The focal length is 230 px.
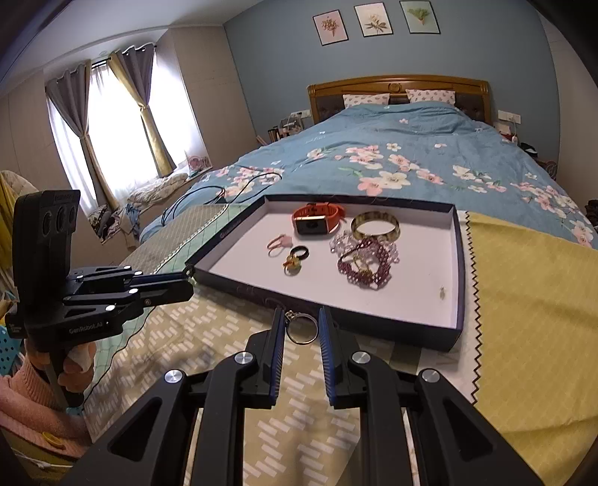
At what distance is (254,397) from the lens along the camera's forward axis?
6.5 centimetres

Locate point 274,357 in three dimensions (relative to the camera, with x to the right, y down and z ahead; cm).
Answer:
(-1.0, 3.8, 8.2)

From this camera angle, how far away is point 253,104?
239.8cm

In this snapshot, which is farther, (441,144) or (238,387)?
(441,144)

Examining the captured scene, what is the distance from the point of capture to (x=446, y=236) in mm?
238

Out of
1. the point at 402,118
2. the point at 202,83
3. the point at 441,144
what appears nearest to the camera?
the point at 441,144

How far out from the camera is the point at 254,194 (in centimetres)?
78.2

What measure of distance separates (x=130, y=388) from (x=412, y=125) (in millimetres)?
1711

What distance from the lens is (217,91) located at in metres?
2.03

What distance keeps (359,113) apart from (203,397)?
200.4cm

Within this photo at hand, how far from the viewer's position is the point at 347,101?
1729 millimetres

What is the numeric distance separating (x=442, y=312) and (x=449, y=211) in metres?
0.14

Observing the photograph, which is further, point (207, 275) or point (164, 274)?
point (207, 275)

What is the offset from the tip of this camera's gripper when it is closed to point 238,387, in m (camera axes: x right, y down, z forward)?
(-0.022, 0.006, -0.063)

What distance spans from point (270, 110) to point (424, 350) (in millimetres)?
2952

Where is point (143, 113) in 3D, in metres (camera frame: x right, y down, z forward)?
(-1.691, -1.569, 1.662)

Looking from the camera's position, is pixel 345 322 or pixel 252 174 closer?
pixel 345 322

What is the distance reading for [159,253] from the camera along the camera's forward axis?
1.227 ft

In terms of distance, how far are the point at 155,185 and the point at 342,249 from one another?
2.33 metres

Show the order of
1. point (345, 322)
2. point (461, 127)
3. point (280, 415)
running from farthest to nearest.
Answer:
point (461, 127) → point (345, 322) → point (280, 415)

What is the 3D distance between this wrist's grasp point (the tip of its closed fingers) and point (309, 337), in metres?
0.06

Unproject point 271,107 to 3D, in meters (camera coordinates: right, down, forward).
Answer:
(-0.349, -1.841, 2.332)

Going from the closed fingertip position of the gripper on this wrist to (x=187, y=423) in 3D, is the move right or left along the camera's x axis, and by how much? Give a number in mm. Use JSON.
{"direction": "left", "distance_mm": 39}

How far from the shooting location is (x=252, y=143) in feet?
8.83

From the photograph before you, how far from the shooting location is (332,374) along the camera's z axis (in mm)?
74

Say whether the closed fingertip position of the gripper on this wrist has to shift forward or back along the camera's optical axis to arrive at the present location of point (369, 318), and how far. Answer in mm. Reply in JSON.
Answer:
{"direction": "forward", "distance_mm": 25}
